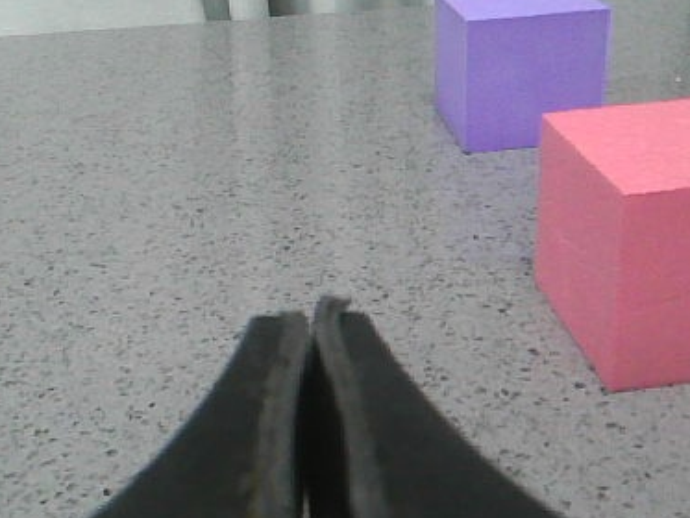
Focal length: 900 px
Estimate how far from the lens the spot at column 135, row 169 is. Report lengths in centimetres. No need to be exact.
40 centimetres

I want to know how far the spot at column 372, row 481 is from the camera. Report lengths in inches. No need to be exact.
3 inches

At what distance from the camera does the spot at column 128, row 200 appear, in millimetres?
369 millimetres

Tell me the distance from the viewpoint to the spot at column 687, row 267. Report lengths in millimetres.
235 millimetres

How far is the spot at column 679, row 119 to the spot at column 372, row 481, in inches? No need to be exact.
8 inches

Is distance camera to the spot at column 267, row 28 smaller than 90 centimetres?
Yep

